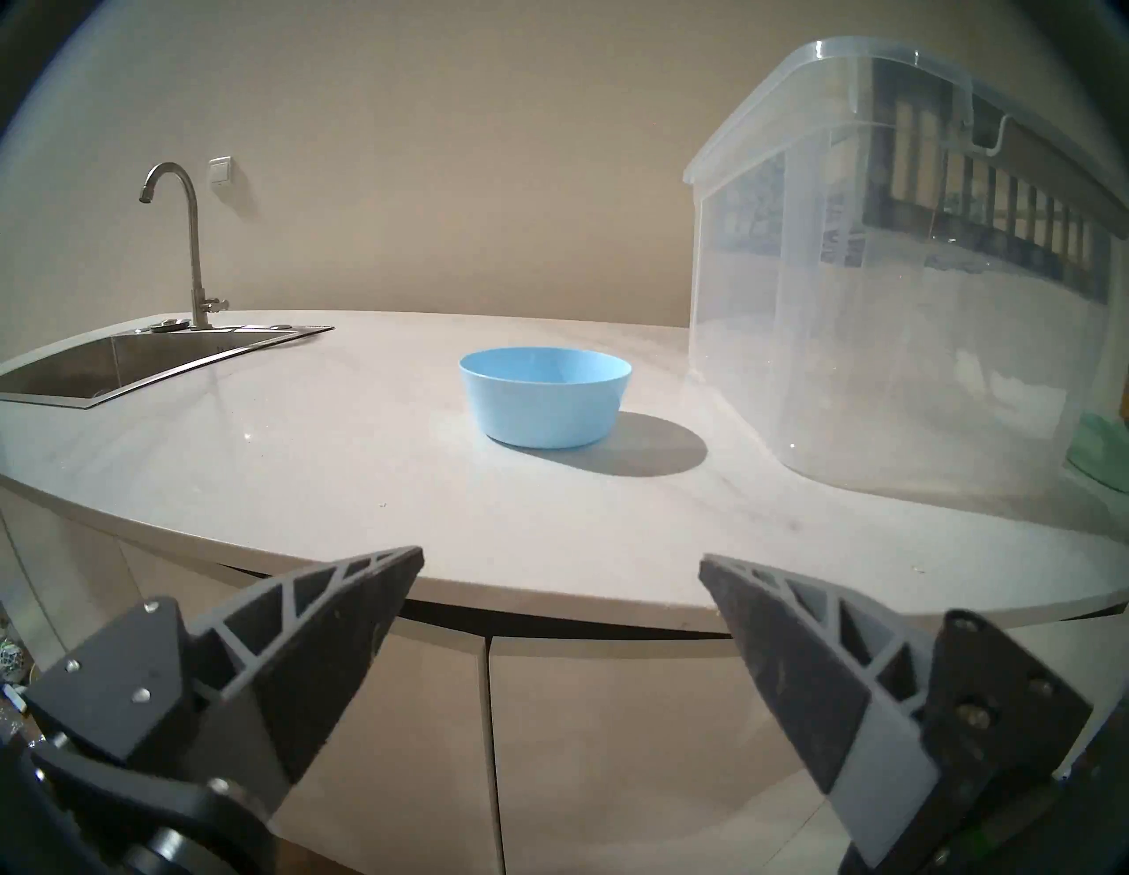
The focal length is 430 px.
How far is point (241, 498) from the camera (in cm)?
19.9
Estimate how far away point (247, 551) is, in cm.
16.3
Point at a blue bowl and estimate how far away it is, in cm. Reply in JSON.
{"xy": [543, 395], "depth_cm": 24.6}
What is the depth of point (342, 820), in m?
0.189
